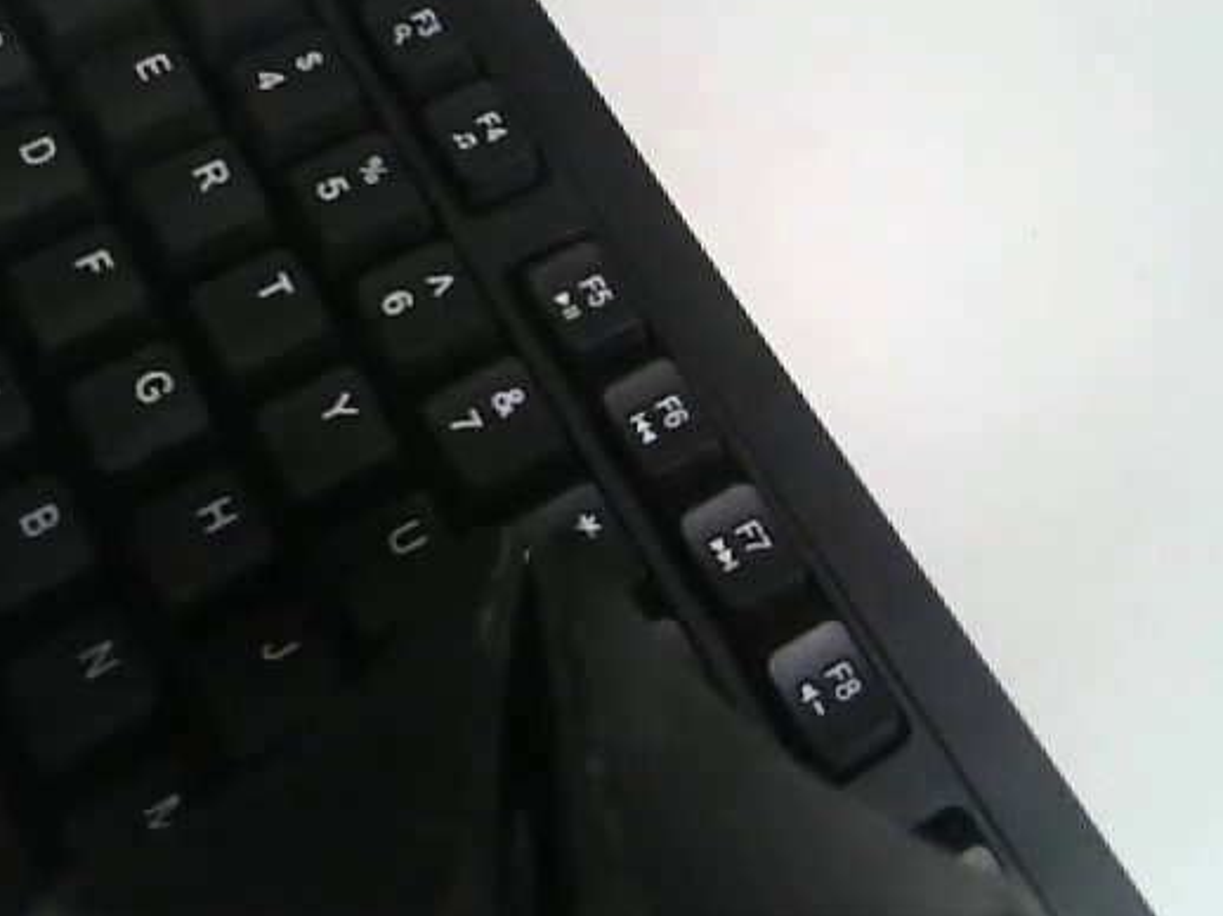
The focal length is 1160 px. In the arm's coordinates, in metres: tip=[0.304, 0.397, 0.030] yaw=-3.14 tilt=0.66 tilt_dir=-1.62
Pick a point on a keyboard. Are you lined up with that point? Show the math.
Keyboard: pixel (239, 263)
Spot straight below the gripper: (511, 679)
Offset right in the image ≈ -0.037 m
Offset up in the image ≈ 0.053 m
Image right, in the arm's axes = (cos(yaw), sin(yaw)) = (cos(-3.14), sin(-3.14)) = (-1.000, -0.002)
Image up, in the arm's axes = (-sin(yaw), cos(yaw)) = (0.002, -1.000)
Move = offset right × image right + offset up × image up = -0.037 × (-1.000, -0.002) + 0.053 × (0.002, -1.000) = (0.037, -0.053) m
New position = tip + move = (0.304, 0.397) + (0.037, -0.053) = (0.341, 0.344) m
Distance to move = √(0.037² + (-0.053)²) = 0.065 m
Lined up (within 0.02 m)? 0.065 ≥ 0.02, so no
